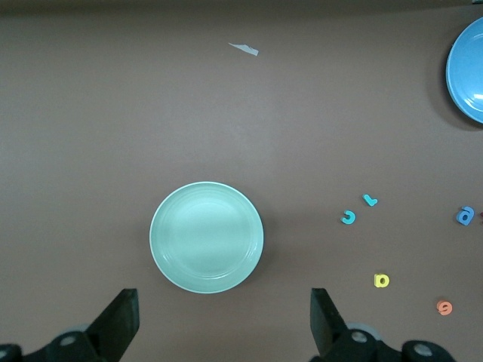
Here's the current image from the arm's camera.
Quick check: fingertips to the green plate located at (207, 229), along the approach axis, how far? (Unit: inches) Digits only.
14.3

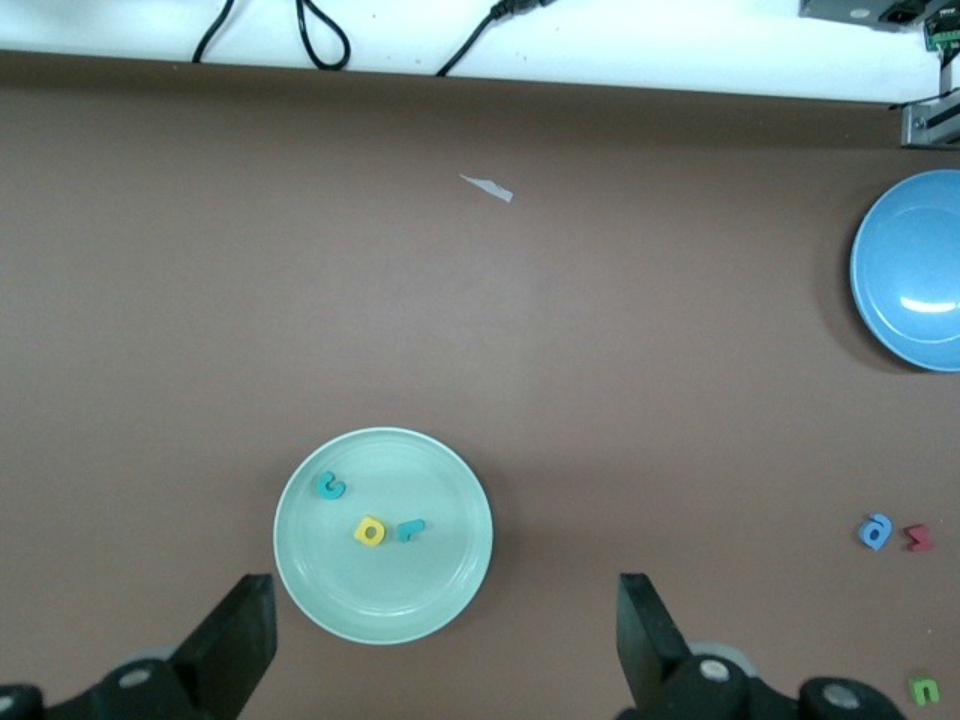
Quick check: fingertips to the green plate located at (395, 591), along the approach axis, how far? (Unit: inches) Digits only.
14.5

